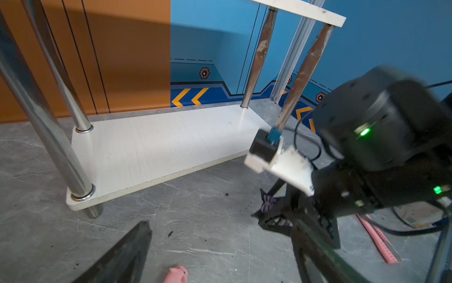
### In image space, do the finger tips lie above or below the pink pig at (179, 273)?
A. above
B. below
A.

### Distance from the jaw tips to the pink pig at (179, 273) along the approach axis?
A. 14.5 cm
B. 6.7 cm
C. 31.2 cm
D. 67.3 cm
B.

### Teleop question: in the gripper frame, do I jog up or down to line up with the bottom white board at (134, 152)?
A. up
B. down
B.

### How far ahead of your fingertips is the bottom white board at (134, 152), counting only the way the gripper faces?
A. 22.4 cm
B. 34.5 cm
A.

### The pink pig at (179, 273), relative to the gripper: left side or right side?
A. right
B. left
B.

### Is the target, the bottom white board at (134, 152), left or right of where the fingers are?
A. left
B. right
A.

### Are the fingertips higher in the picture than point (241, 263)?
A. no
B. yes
B.

